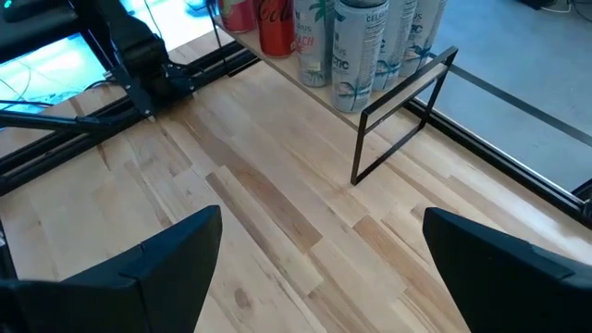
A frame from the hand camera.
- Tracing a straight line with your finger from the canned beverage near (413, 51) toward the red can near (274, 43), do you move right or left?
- Left
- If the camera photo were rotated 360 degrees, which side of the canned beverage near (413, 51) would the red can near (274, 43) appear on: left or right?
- Left
